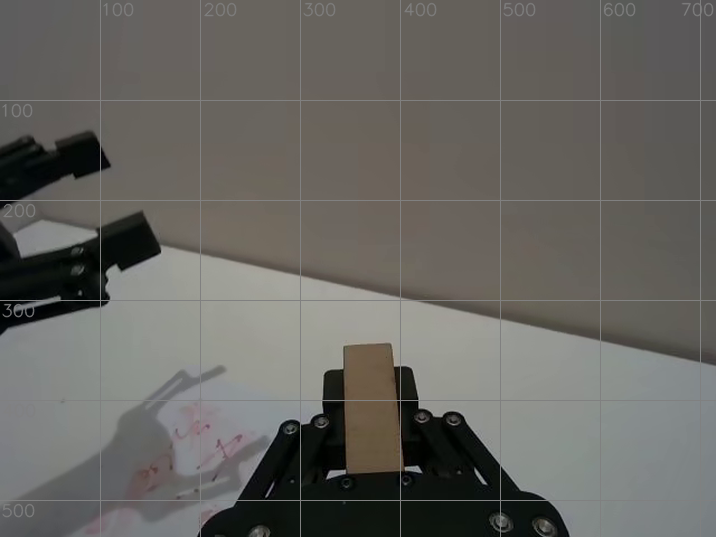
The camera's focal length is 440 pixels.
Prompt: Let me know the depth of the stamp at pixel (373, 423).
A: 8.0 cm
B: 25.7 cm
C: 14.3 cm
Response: C: 14.3 cm

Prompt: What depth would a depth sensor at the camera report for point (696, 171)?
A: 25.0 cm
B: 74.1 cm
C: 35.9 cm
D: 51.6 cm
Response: A: 25.0 cm

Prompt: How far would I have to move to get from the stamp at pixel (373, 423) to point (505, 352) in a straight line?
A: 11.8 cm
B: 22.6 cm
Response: B: 22.6 cm

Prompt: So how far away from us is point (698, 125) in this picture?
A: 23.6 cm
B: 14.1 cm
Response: A: 23.6 cm

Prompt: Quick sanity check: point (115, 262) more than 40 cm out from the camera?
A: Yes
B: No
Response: B: No

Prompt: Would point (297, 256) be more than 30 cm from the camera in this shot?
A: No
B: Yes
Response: B: Yes

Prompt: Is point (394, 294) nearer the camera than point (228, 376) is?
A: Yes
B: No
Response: B: No

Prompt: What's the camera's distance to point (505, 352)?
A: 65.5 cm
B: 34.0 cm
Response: B: 34.0 cm

